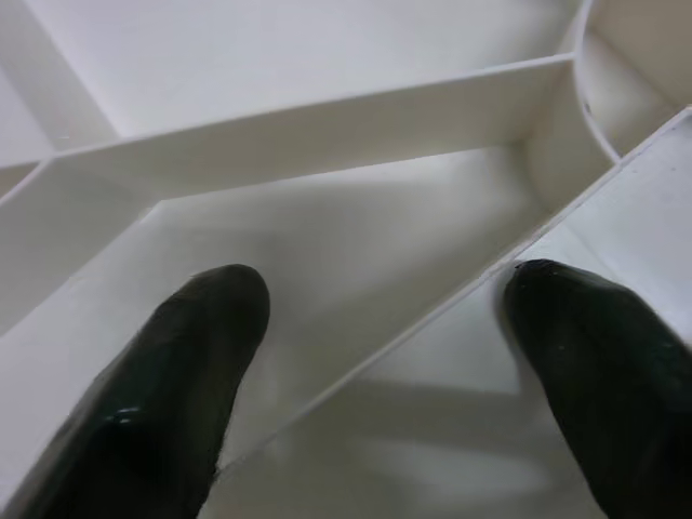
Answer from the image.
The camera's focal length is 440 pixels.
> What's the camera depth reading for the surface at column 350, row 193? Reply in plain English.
Somewhere near 0.116 meters.
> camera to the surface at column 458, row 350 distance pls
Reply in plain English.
Somewhere near 0.099 meters.
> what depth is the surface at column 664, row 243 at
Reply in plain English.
Looks like 0.104 meters.
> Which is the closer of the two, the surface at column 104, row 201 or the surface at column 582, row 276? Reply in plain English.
That would be the surface at column 582, row 276.
